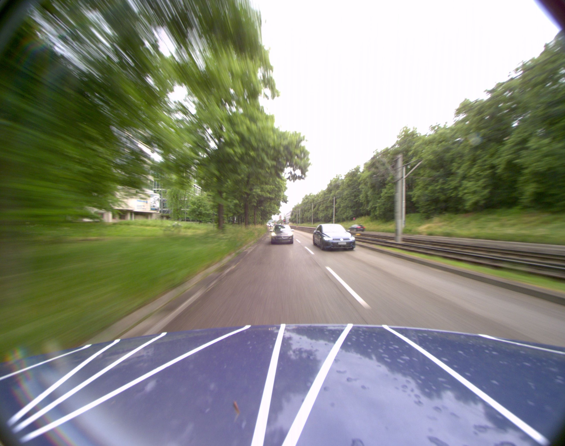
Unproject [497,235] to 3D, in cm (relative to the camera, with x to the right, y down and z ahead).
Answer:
(2006, 99, 1858)

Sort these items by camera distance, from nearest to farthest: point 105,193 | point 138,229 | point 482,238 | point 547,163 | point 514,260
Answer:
point 105,193, point 514,260, point 547,163, point 482,238, point 138,229

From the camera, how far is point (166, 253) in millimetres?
6787

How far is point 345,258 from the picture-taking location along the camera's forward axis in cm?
906

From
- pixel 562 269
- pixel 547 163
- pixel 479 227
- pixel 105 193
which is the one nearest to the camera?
pixel 105 193

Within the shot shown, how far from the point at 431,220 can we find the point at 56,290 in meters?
36.9

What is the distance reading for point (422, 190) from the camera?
32.0 m

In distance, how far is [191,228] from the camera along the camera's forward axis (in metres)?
30.6

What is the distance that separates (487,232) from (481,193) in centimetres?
515

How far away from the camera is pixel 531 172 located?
57.4 ft

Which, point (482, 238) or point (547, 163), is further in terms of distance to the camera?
point (482, 238)

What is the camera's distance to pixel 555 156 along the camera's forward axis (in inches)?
652

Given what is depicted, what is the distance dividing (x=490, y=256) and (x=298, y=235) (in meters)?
17.3

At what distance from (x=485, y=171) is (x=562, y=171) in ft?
38.8

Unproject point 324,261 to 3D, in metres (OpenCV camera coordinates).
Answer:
(1.70, 1.54, 8.32)

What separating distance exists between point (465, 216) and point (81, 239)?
35.6 m

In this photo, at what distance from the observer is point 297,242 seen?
16.7 m

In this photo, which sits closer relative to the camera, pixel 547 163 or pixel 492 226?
pixel 547 163

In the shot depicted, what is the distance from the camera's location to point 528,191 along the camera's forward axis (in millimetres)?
17959

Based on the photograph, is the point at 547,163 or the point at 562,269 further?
the point at 547,163

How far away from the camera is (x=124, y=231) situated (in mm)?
24487

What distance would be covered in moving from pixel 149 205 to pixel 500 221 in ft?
194

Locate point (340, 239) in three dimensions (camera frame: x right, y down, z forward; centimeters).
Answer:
(329, 85, 1145)
